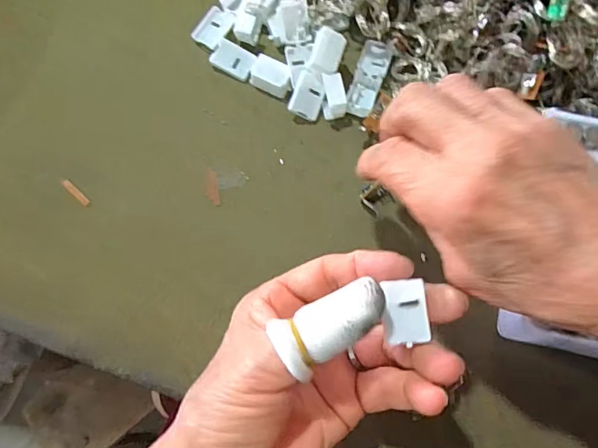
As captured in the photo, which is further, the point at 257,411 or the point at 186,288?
the point at 186,288

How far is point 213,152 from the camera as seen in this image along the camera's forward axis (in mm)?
296

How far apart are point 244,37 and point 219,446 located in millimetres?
243

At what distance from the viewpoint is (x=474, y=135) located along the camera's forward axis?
18.3 centimetres

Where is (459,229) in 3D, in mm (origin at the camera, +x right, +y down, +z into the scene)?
(60, 2, 176)

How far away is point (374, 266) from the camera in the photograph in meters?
0.209

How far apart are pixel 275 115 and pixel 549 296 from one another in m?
0.196

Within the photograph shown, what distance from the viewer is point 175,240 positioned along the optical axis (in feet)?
0.933

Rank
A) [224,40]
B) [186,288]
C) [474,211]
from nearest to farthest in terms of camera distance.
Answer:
1. [474,211]
2. [186,288]
3. [224,40]

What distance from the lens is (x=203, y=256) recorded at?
28.3cm

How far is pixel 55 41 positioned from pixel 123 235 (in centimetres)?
14.4

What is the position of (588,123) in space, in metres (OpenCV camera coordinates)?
(0.168, -0.059, 0.272)

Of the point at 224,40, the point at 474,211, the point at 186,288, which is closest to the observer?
the point at 474,211

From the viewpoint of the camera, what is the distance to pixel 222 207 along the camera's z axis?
0.289 m

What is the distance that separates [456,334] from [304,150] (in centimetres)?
14.4

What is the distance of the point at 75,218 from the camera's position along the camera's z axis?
28.2 centimetres

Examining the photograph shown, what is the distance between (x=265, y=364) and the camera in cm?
18.1

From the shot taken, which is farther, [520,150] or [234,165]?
[234,165]

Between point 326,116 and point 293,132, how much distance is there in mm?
24

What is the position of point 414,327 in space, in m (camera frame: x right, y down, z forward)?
(0.049, 0.044, 0.198)

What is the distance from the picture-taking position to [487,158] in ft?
0.574

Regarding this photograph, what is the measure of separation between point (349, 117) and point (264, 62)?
6.5cm

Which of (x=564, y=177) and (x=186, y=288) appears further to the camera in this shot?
(x=186, y=288)
